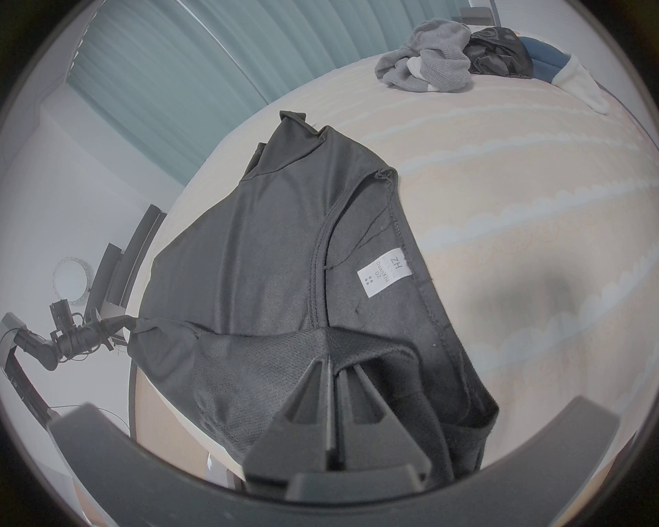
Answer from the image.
The spot at (x=240, y=184) closer than the spot at (x=212, y=246)? Return a boolean.
=> False
Quick one: depth of the spot at (x=241, y=125)? Roughly is fine.
=> It's roughly 95 cm from the lens.
How much more depth does the spot at (x=300, y=313) have than the spot at (x=415, y=313)? Roughly is fine.
=> Something like 3 cm.
Is the distance from the camera to the spot at (x=409, y=116) smaller than the distance from the camera to the spot at (x=337, y=300)? Return a boolean.
=> False
Distance between the spot at (x=300, y=313) and the spot at (x=337, y=300) please
Roughly is fine.
=> approx 3 cm
Work out how far the spot at (x=415, y=313) is from the spot at (x=212, y=246). Roughly is fine.
=> I get 27 cm.
